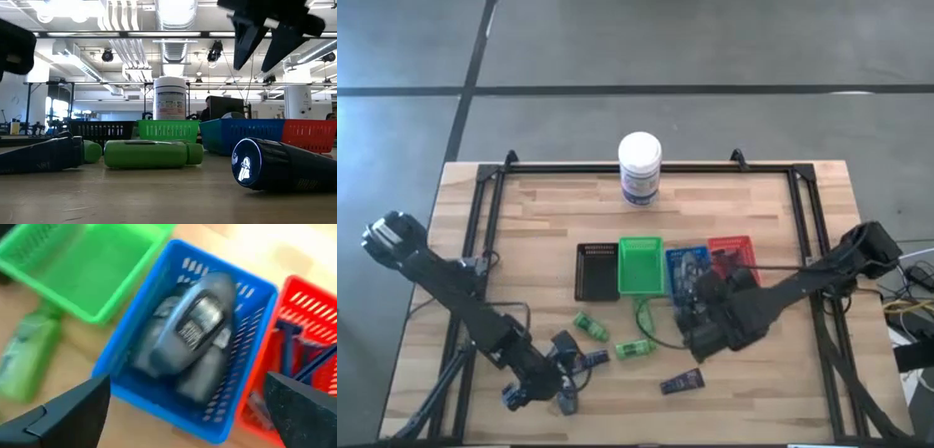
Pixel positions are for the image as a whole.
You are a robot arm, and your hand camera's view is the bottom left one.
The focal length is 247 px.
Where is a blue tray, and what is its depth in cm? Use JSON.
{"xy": [154, 387], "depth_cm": 22.4}
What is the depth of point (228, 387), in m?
0.207
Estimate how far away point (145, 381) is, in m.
0.218
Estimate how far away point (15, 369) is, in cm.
21.0
